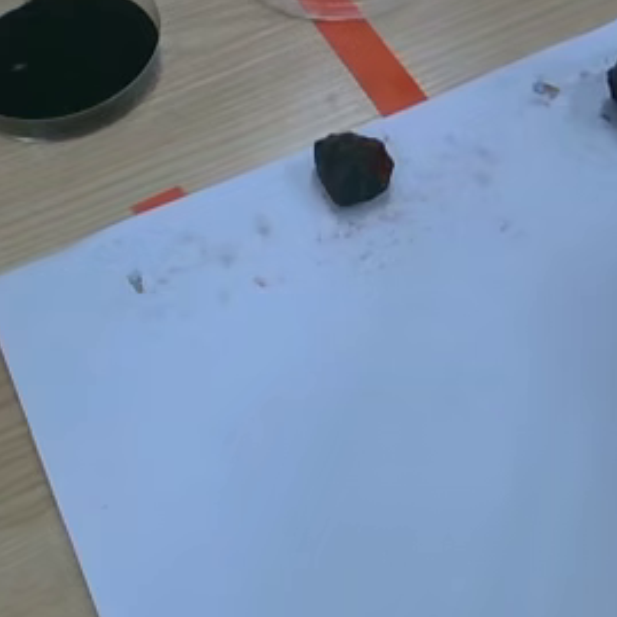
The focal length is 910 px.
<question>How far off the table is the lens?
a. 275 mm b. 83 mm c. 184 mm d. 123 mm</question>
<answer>a</answer>
